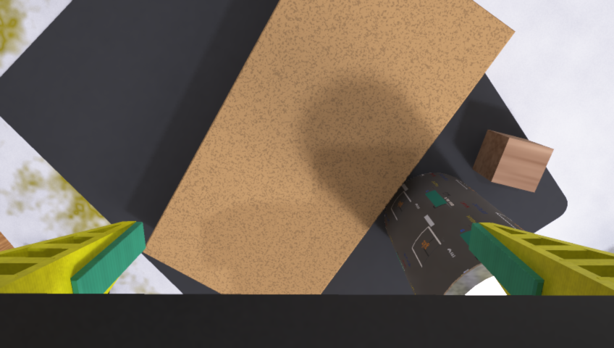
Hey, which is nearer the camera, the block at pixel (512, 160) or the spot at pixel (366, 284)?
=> block at pixel (512, 160)
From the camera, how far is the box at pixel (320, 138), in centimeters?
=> 22.1
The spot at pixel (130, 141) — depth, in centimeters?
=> 25.5
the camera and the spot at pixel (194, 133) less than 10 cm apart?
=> No
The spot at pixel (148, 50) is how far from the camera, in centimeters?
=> 23.8
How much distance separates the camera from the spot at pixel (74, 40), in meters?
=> 0.237
